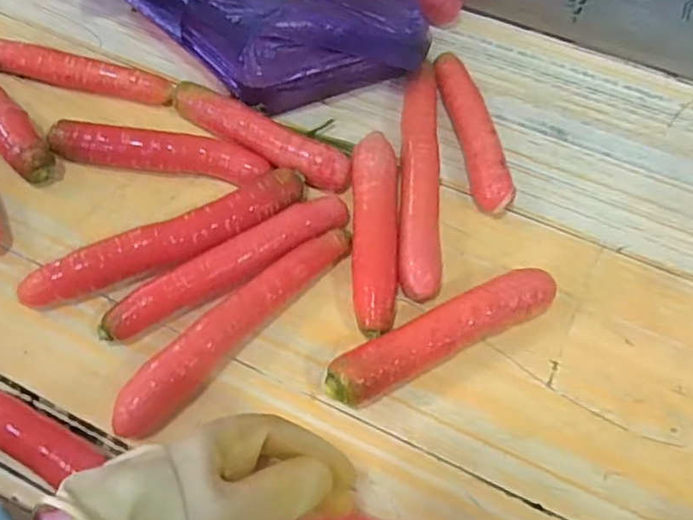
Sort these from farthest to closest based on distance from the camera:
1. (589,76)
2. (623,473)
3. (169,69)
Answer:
1. (589,76)
2. (169,69)
3. (623,473)

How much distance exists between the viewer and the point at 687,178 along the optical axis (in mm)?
632

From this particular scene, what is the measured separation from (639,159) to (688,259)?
11.4 centimetres

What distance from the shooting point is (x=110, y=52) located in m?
0.635

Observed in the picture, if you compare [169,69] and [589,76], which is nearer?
[169,69]

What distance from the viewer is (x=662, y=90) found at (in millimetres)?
694

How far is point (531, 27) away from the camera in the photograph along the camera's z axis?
0.710 meters

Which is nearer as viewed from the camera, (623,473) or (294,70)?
(623,473)

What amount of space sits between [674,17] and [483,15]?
0.643 ft

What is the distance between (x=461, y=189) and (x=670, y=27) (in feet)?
1.004

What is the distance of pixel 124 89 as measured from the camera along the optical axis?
0.585 meters

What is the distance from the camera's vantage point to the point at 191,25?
60.3 centimetres

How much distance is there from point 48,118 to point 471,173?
17.42 inches

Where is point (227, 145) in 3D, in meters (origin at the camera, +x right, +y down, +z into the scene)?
(-0.115, -0.110, 0.546)

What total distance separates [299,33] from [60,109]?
27.3 centimetres

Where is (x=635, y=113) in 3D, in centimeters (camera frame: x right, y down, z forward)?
(30.9, -16.2, 66.9)

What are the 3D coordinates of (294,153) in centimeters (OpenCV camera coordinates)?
(-5.1, -10.3, 55.2)

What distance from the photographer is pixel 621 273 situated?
0.583m

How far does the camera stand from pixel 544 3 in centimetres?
68.2

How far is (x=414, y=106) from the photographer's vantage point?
24.24 inches

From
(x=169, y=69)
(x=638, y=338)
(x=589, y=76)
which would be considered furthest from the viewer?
(x=589, y=76)

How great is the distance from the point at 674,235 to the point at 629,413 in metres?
0.189

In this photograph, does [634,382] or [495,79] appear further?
[495,79]
